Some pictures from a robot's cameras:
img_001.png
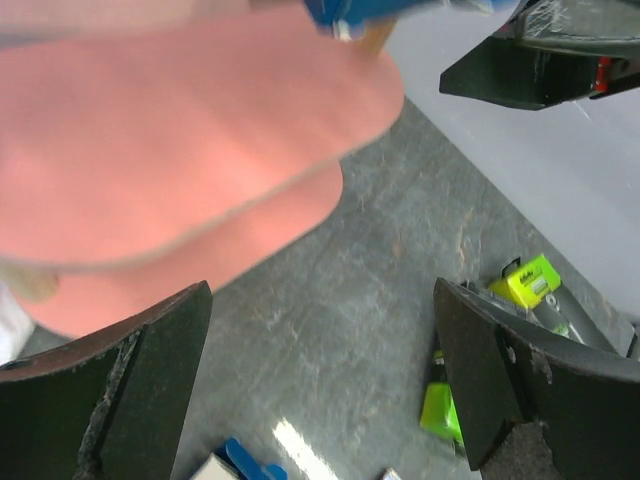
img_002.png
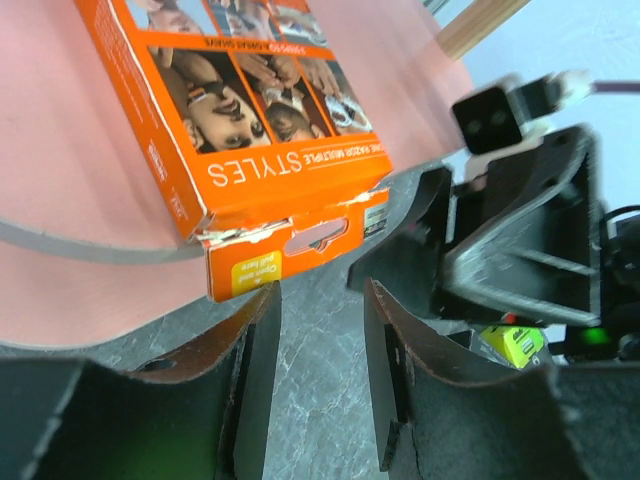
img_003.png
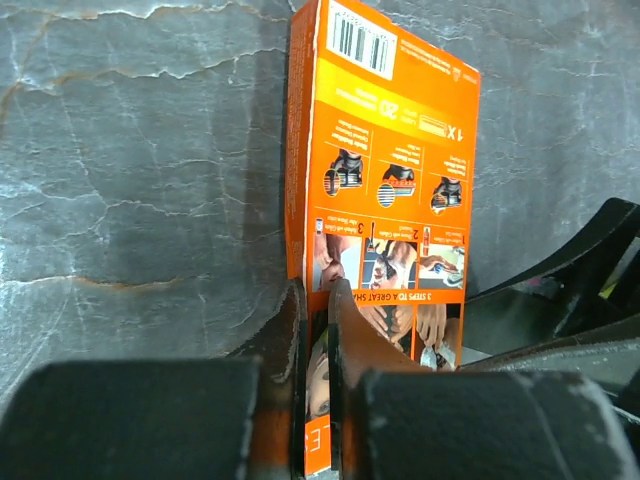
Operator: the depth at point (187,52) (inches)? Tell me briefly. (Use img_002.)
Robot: 5.1in or so.
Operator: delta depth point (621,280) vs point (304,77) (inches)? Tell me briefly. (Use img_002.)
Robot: Just about 3.1in.
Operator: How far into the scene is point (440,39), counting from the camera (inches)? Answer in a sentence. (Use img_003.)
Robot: The camera is 8.4in from point (440,39).
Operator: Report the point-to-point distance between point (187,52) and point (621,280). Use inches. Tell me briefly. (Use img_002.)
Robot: roughly 10.7in
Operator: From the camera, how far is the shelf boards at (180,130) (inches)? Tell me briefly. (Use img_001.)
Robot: Estimated at 11.0in.
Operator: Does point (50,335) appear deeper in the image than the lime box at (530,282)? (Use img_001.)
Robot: No.
